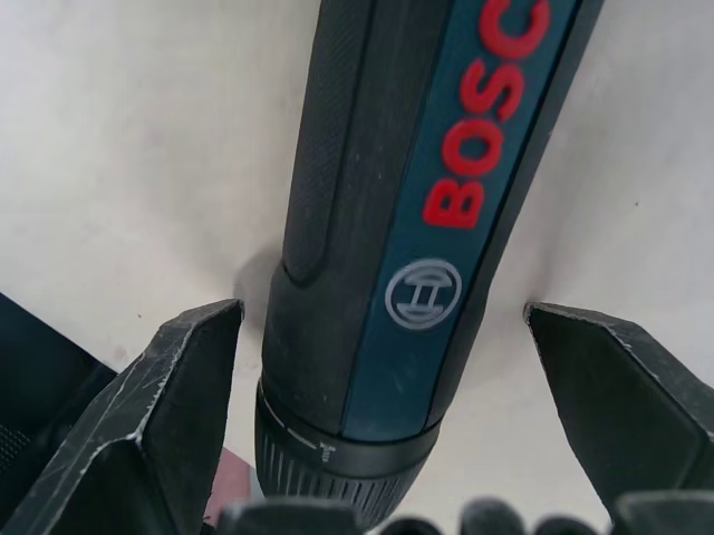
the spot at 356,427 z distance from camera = 0.078 meters
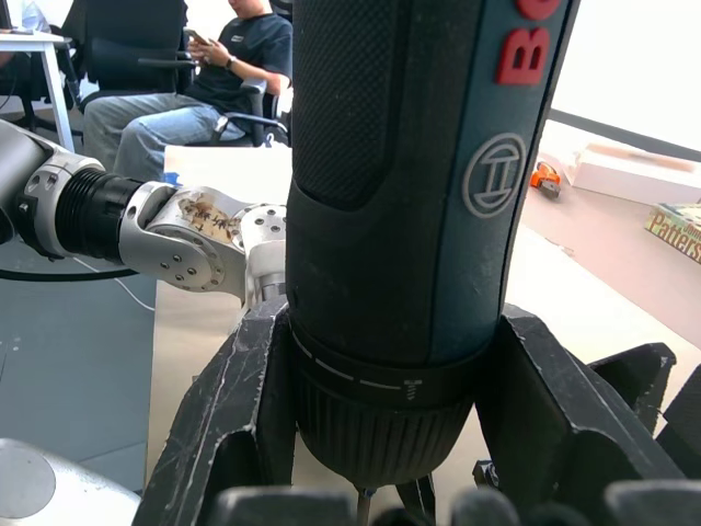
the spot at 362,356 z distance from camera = 0.067 meters
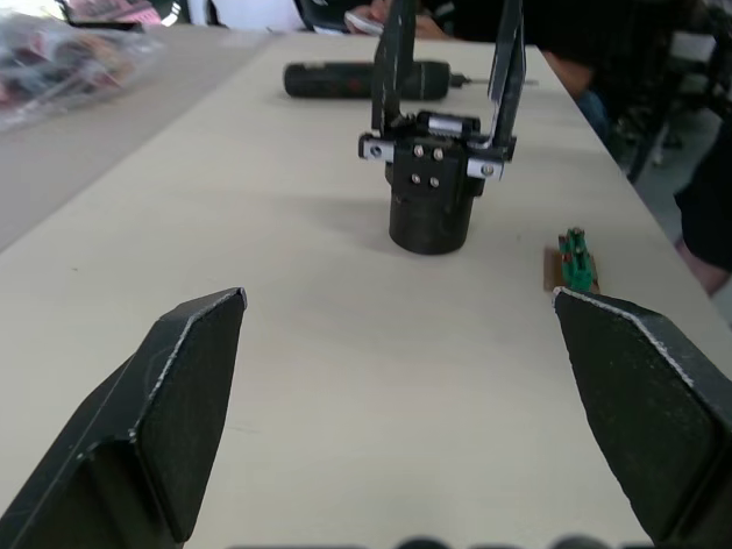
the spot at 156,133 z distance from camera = 0.404 meters
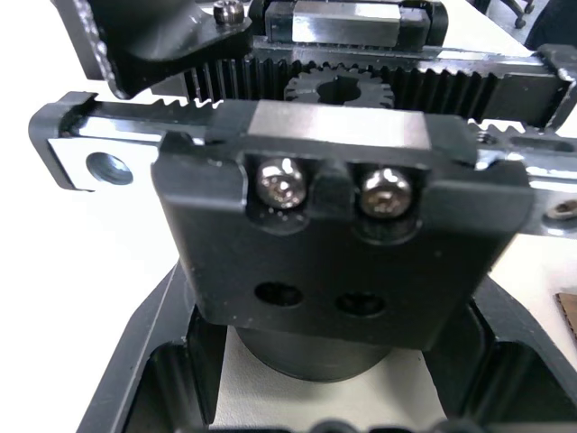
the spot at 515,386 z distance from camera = 0.057 meters
